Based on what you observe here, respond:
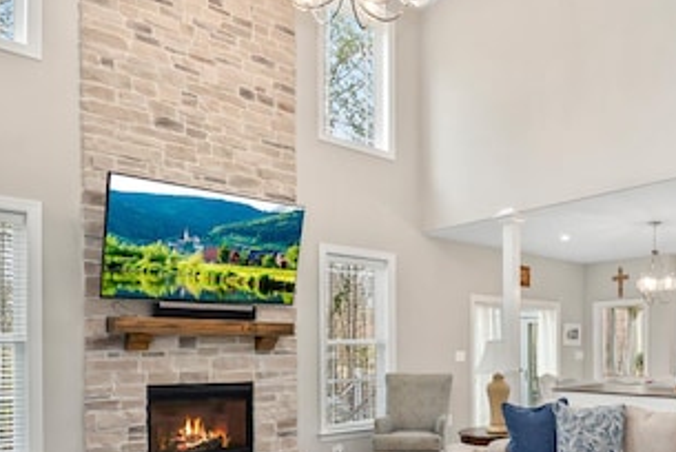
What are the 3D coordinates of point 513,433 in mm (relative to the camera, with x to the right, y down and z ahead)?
(1158, 1372, 3893)

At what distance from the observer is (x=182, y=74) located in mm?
5730

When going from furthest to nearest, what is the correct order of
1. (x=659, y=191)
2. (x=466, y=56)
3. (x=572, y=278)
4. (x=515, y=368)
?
(x=572, y=278) → (x=466, y=56) → (x=515, y=368) → (x=659, y=191)

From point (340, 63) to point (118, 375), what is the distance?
12.0 feet

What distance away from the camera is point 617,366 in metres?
8.12

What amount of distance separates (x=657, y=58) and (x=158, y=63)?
3908mm

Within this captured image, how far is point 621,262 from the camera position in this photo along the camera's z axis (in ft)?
26.8

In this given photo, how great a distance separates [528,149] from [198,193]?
112 inches

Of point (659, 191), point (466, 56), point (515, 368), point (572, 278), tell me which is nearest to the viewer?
point (659, 191)

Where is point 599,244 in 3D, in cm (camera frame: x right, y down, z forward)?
(316, 20, 716)

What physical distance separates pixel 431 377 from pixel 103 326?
2817 millimetres

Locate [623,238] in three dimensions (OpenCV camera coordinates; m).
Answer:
(3.26, 0.11, 6.71)

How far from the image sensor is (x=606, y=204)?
5.28 metres

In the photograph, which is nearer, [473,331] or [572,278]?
[473,331]

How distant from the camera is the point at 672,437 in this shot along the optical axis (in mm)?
3313

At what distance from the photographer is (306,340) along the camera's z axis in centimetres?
603

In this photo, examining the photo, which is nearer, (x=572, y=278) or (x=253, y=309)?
(x=253, y=309)

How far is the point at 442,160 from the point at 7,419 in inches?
173

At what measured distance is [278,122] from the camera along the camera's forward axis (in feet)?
20.1

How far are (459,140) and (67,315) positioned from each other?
3821mm

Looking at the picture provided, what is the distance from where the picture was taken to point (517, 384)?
599 centimetres

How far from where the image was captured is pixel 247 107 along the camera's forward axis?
5978 mm
